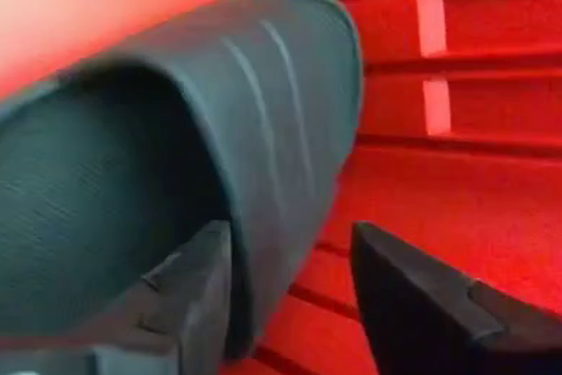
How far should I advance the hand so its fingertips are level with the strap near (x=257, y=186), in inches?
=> Looks like 0.4 inches.
